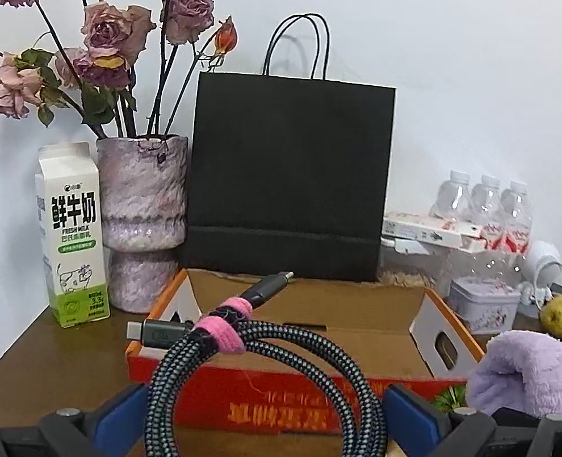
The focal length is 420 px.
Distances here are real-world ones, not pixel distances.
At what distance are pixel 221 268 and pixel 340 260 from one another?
0.157 m

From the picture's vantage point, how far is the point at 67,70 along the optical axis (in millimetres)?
476

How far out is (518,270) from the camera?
65.5cm

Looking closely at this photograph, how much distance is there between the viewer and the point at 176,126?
62.7cm

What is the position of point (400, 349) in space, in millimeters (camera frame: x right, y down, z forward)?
(154, 152, 510)

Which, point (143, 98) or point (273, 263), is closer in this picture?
point (273, 263)

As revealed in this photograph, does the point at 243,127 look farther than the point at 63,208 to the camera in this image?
Yes

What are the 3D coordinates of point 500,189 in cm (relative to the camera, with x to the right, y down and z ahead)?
(38.1, -7.8, 66.8)

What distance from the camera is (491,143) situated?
0.650 m

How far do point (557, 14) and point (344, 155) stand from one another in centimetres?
54.8

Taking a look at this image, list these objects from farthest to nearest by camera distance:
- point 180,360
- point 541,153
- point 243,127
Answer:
point 541,153 → point 243,127 → point 180,360

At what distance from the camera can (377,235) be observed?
1.793 ft

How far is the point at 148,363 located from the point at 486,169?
0.610 metres

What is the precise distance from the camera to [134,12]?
1.308 feet

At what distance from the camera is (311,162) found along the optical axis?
0.531 meters

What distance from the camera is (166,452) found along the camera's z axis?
110 millimetres

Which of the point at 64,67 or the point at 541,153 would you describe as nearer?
the point at 64,67

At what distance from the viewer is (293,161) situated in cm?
53.1

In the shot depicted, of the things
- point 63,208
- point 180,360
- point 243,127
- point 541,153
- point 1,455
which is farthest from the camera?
point 541,153

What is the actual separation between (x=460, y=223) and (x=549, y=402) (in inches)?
18.63

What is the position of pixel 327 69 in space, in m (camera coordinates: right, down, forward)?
(0.072, -0.244, 0.613)

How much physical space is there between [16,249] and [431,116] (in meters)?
0.731

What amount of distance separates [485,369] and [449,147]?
52.2cm
